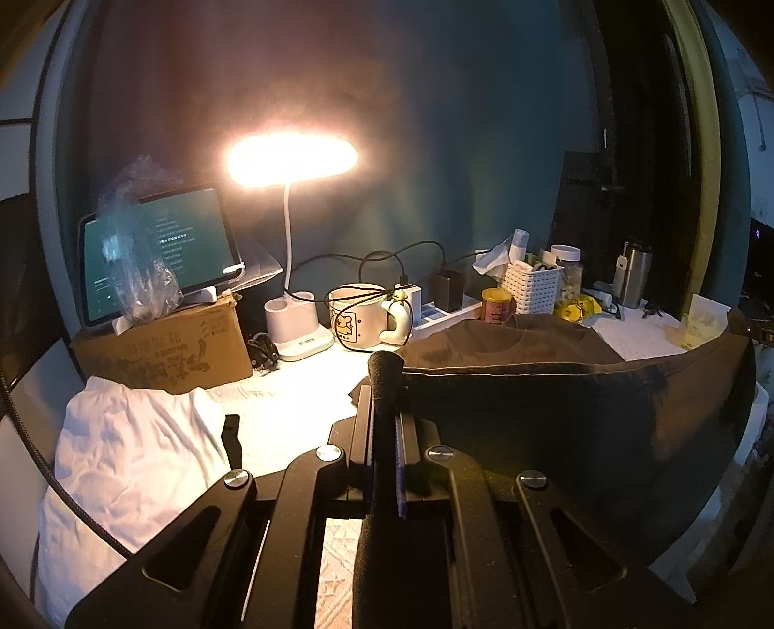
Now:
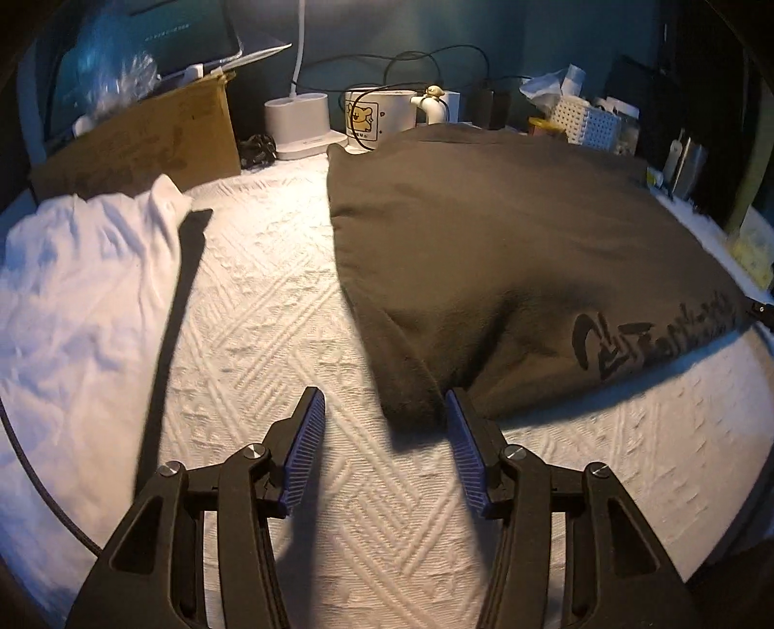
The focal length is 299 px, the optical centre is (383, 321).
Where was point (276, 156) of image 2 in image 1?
[278, 357]
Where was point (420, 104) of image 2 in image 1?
[389, 309]
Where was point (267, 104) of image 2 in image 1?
[267, 308]
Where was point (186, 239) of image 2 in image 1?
[228, 446]
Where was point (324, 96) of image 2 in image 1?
[312, 296]
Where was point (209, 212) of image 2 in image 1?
[237, 417]
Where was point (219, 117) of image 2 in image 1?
[233, 333]
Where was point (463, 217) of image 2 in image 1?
hidden
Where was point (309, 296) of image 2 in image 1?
hidden
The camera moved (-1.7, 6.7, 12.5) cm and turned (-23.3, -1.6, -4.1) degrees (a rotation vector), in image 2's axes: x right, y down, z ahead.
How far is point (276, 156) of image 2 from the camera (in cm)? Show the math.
Same point in image 1: (278, 357)
Lens distortion: too large to triangulate
Depth ≈ 31.3 cm
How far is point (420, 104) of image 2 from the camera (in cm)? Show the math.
Same point in image 1: (389, 309)
Lens distortion: too large to triangulate
Depth ≈ 29.5 cm
